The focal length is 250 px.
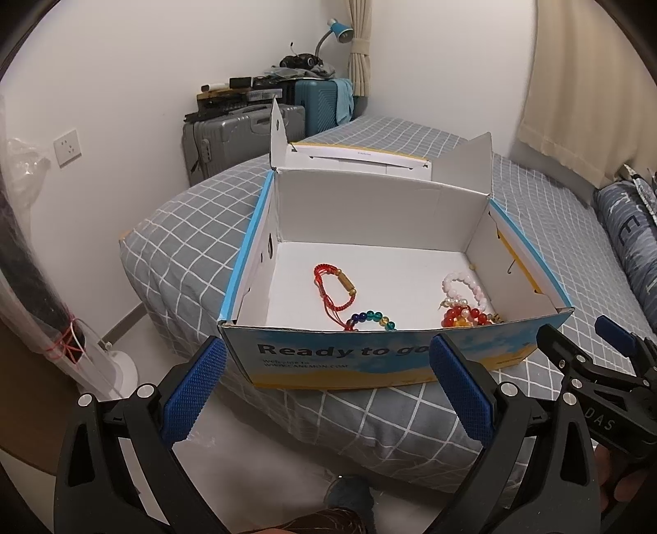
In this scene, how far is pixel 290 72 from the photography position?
82.6 cm

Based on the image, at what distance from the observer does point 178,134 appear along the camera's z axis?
2.308 feet

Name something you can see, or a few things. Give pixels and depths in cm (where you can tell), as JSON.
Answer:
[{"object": "red cord bracelet", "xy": [335, 288]}, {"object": "red-and-orange bead bracelet", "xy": [464, 316]}, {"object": "multicolour bead bracelet", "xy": [372, 316]}, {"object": "open blue-and-yellow cardboard box", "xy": [329, 362], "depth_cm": 17.8}, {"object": "pink bead bracelet", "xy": [464, 288]}]

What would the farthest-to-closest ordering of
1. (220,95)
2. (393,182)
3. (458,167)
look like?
1. (220,95)
2. (458,167)
3. (393,182)

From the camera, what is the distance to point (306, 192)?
12.92 inches

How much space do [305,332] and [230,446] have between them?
728 mm

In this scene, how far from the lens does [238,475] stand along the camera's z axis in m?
0.53

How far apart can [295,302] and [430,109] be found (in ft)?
4.26

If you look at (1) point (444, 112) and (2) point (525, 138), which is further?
(1) point (444, 112)

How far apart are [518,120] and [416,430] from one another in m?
1.40

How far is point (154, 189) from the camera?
726mm

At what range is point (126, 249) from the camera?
392mm

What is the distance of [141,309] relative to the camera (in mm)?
846

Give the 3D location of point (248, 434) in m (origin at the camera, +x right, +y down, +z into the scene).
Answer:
(-0.242, 0.509, 0.633)

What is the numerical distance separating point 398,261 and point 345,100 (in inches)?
42.15

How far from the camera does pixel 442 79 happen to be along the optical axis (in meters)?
0.91

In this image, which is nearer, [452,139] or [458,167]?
[458,167]

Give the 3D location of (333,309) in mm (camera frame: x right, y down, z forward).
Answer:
(8, 48, 298)
